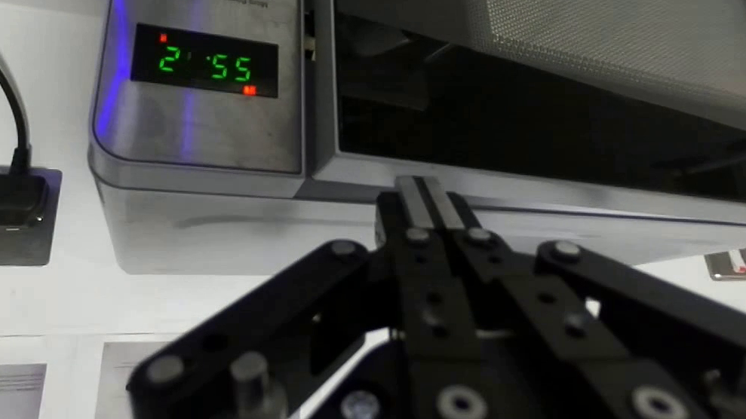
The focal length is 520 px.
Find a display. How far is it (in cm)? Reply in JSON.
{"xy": [181, 59], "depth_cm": 19.6}
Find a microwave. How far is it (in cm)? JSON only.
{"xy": [516, 36], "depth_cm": 23.3}
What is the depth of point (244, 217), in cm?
24.3
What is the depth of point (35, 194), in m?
0.433
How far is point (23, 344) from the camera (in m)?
0.415
